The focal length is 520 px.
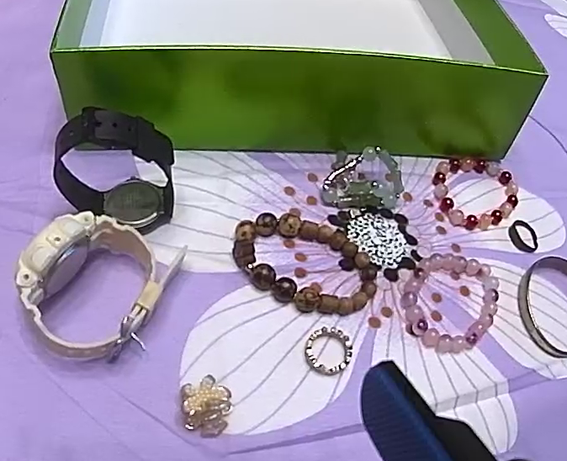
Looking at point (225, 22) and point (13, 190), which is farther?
point (225, 22)

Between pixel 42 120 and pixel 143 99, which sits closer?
pixel 143 99

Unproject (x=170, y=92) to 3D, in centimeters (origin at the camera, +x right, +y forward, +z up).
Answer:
(-5.6, 25.1, 7.0)

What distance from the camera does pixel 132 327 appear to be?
207 mm

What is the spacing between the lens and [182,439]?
0.202m

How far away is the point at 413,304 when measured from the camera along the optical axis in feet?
0.828

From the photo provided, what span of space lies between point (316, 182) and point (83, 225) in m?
0.133

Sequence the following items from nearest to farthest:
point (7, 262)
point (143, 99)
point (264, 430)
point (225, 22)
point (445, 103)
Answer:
1. point (264, 430)
2. point (7, 262)
3. point (143, 99)
4. point (445, 103)
5. point (225, 22)

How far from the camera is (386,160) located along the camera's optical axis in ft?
0.917

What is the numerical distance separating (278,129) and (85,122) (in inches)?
4.39

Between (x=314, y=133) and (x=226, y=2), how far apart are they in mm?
168

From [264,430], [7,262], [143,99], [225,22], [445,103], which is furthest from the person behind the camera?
[225,22]

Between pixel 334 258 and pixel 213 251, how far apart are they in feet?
0.203

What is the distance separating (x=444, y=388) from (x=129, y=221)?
0.175 meters

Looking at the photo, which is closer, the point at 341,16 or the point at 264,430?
the point at 264,430

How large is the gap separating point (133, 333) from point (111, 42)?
0.223m

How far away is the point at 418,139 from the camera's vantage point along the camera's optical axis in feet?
0.983

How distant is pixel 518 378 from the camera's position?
0.789 ft

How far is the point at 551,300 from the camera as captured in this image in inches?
10.66

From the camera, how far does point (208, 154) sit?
29.0 centimetres

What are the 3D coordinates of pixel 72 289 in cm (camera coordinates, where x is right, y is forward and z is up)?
(-9.9, 23.1, -2.9)

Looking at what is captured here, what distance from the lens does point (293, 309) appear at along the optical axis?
245 millimetres

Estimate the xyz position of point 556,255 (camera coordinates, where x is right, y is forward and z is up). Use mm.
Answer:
(173, 290, -16)
